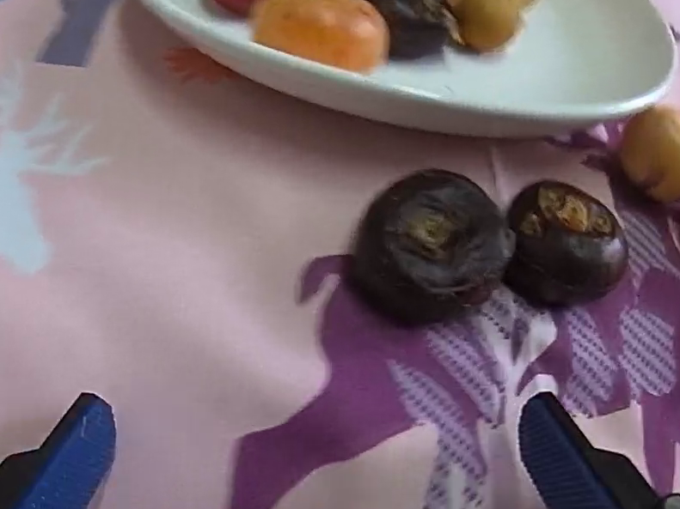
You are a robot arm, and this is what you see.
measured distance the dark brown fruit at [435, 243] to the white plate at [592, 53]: 15.9 centimeters
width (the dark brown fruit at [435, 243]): 4.3 centimeters
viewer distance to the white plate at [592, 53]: 21.2 centimeters
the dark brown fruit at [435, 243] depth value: 13.1 centimeters
